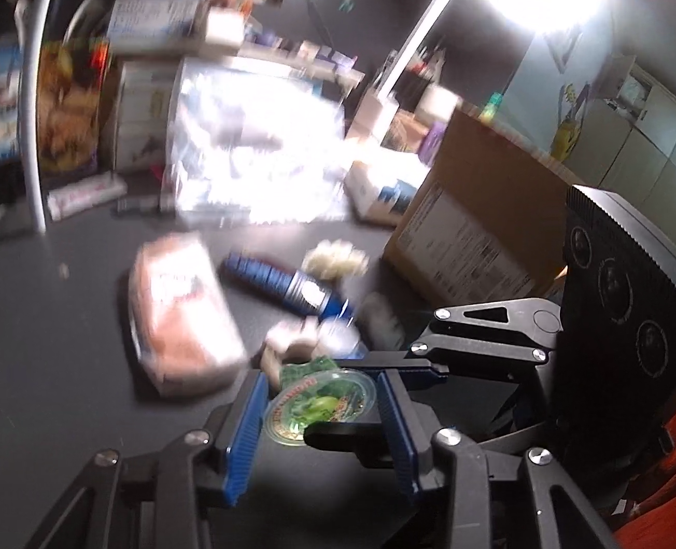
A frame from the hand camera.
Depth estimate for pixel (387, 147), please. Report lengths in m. roughly 0.622 meters
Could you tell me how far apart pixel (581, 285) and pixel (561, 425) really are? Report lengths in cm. roughly 5.8 centimeters
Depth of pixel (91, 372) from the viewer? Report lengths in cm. roughly 13.7 centimeters
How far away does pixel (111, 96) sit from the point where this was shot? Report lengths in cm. roughly 22.3 centimeters
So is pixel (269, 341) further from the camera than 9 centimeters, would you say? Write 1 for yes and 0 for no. 1
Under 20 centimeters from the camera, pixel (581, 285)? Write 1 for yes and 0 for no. 1
